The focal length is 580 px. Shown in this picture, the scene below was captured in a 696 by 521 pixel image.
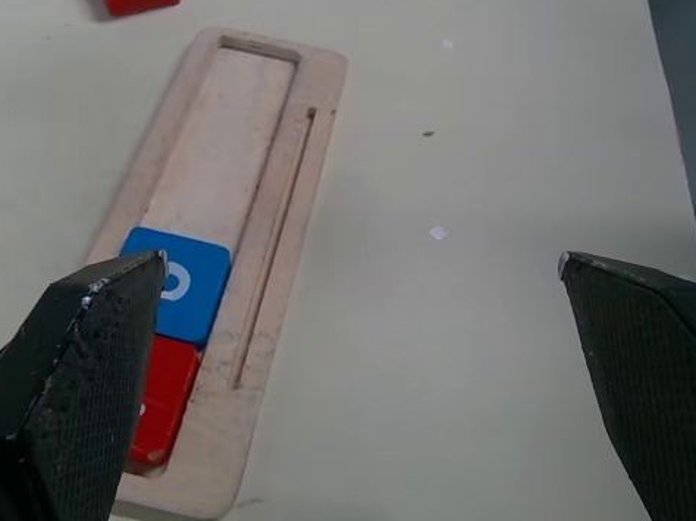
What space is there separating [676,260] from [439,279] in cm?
8.5

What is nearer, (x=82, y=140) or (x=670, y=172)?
(x=82, y=140)

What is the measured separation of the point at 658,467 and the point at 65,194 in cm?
16.4

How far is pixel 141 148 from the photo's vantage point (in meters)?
0.183

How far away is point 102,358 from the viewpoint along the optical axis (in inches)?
2.88

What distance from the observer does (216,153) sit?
18.8cm

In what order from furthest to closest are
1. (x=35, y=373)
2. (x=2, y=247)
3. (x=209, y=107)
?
(x=209, y=107)
(x=2, y=247)
(x=35, y=373)

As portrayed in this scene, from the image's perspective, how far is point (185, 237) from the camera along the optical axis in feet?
0.558

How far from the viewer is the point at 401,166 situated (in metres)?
0.202

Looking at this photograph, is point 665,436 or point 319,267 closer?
point 665,436

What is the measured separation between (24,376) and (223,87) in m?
0.160

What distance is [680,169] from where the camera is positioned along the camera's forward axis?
0.737 ft

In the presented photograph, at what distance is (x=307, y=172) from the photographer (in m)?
0.191

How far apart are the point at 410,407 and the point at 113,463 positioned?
9.9cm

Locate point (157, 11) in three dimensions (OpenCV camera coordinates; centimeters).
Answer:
(-7.4, -9.8, 21.6)

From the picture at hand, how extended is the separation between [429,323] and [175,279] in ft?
0.248

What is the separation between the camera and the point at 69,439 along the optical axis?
2.55 inches

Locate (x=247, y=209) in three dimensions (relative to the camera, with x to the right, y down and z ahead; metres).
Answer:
(-0.032, -0.016, 0.181)

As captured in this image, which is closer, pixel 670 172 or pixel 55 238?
pixel 55 238

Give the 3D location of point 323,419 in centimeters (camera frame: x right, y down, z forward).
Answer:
(-0.7, 4.2, 15.7)

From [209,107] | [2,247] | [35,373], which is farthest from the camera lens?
[209,107]

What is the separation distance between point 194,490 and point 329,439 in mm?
36

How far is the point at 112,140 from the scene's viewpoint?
18.4cm
